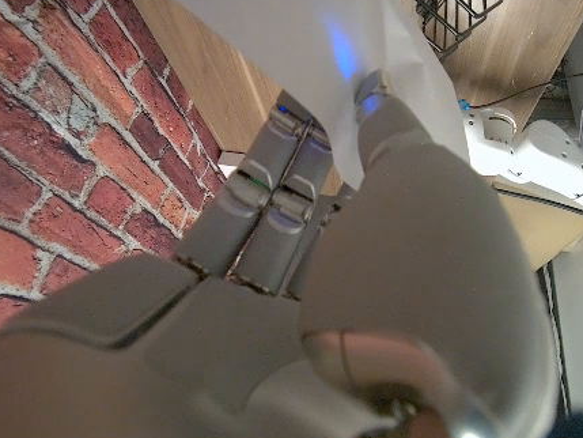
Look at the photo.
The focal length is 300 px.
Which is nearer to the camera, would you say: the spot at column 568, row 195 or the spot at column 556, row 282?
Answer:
The spot at column 568, row 195
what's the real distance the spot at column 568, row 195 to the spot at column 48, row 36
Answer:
77.8 cm
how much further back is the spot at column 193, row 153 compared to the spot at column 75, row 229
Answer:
24.4 cm
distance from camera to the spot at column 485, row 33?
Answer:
42.1 cm
